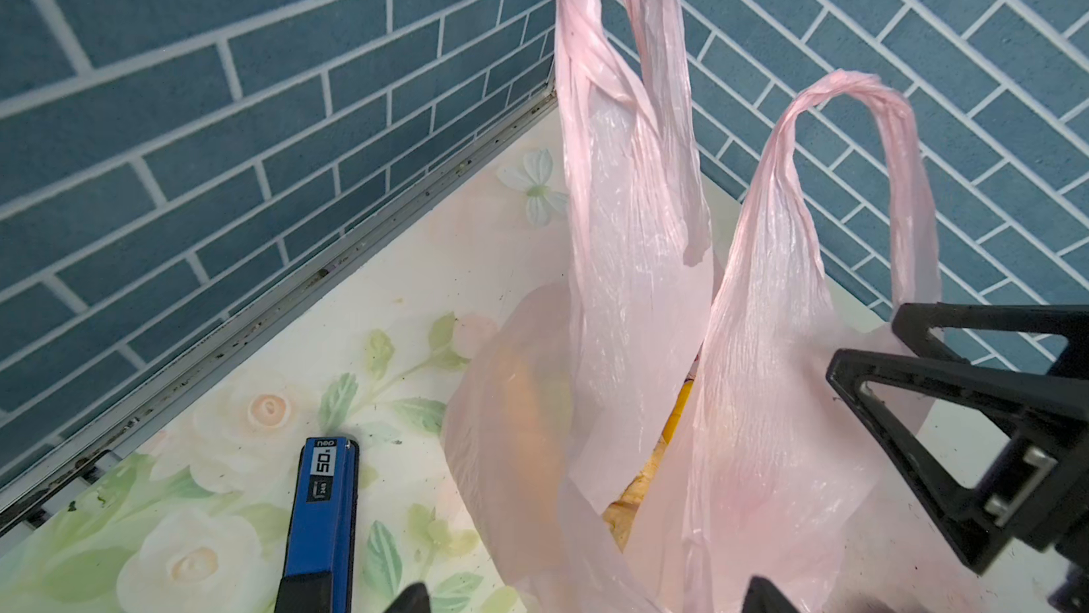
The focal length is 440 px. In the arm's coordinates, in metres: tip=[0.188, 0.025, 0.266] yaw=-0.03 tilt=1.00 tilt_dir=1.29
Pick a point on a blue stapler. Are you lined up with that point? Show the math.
Blue stapler: at (321, 514)
Where the gripper would land if it went straight down: (442, 591)
Offset right in the image ≈ -0.082 m
Offset up in the image ≈ 0.040 m
Image right, in the arm's axes = (cos(yaw), sin(yaw)) = (cos(-0.03), sin(-0.03)) = (1.000, -0.030)
Image up, in the arm's axes = (-sin(yaw), cos(yaw)) = (0.030, 1.000)
Move = offset right * image right + offset up * image up = -0.082 * (1.000, -0.030) + 0.040 * (0.030, 1.000) = (-0.081, 0.042) m
Target = tip + move = (0.188, 0.025) + (-0.081, 0.042) = (0.107, 0.067) m
Length of the move = sqrt((-0.081)^2 + 0.042^2) = 0.091 m
Lined up (within 0.02 m)? 0.091 >= 0.02, so no
